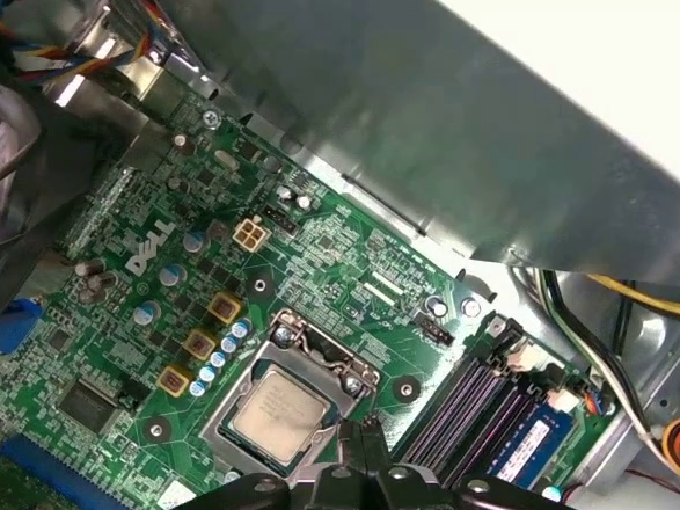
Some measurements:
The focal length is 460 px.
line length the cpu near (277, 407) to the point at (426, 131)	0.137 m
depth order the point at (477, 117) vs the point at (2, 328) - farther	the point at (2, 328)
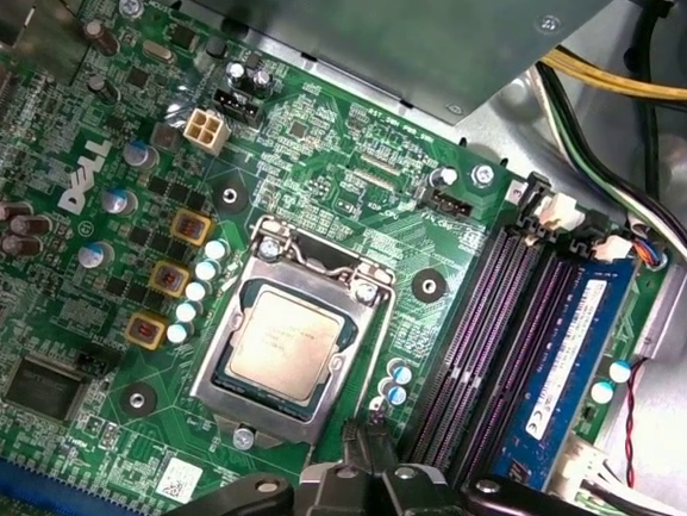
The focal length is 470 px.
line length the blue memory module near (572, 344) to the green motherboard near (351, 191)	0.087 m
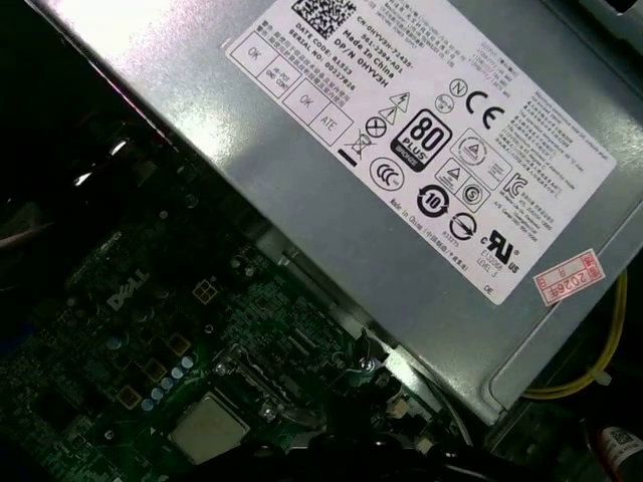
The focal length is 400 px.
line length the power supply near (402, 151) to the point at (165, 259)	0.170 m
